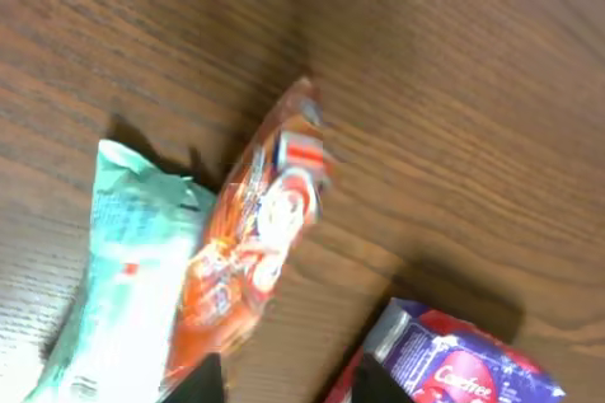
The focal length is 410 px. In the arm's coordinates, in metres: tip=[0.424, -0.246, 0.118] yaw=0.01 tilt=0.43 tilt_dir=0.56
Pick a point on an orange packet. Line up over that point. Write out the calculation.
Orange packet: at (266, 207)
Where the gripper would land: (192, 242)
Offset right in the image: about 0.014 m
Offset up in the image: about 0.030 m
Image right, in the arm's axes = (cos(yaw), sin(yaw)) = (cos(0.01), sin(0.01)) = (1.000, 0.010)
Image up, in the arm's axes = (-sin(yaw), cos(yaw)) = (-0.010, 1.000)
Move = offset right * image right + offset up * image up = 0.014 * (1.000, 0.010) + 0.030 * (-0.010, 1.000) = (0.014, 0.030) m
Target = tip + move = (0.424, -0.246) + (0.014, 0.030) = (0.438, -0.216) m
Distance to move = sqrt(0.014^2 + 0.030^2) = 0.033 m
Lined up before moving (within 0.02 m)? 0.033 >= 0.02, so no
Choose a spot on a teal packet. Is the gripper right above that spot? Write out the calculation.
Teal packet: at (97, 389)
Where the gripper would land: (192, 242)
Offset right in the image: about -0.047 m
Offset up in the image: about -0.050 m
Image right, in the arm's axes = (cos(yaw), sin(yaw)) = (cos(0.01), sin(0.01)) = (1.000, 0.010)
Image up, in the arm's axes = (-sin(yaw), cos(yaw)) = (-0.010, 1.000)
Move = offset right * image right + offset up * image up = -0.047 * (1.000, 0.010) + (-0.050) * (-0.010, 1.000) = (-0.046, -0.050) m
Target = tip + move = (0.424, -0.246) + (-0.046, -0.050) = (0.378, -0.296) m
Distance to move = sqrt((-0.046)^2 + (-0.050)^2) = 0.068 m
Lined up (within 0.02 m)? 0.068 >= 0.02, so no
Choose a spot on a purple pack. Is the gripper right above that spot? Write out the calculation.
Purple pack: at (487, 394)
Where the gripper would land: (192, 242)
Offset right in the image: about 0.141 m
Offset up in the image: about -0.079 m
Image right, in the arm's axes = (cos(yaw), sin(yaw)) = (cos(0.01), sin(0.01)) = (1.000, 0.010)
Image up, in the arm's axes = (-sin(yaw), cos(yaw)) = (-0.010, 1.000)
Move = offset right * image right + offset up * image up = 0.141 * (1.000, 0.010) + (-0.079) * (-0.010, 1.000) = (0.142, -0.078) m
Target = tip + move = (0.424, -0.246) + (0.142, -0.078) = (0.566, -0.324) m
Distance to move = sqrt(0.142^2 + (-0.078)^2) = 0.162 m
Lined up (within 0.02 m)? 0.162 >= 0.02, so no
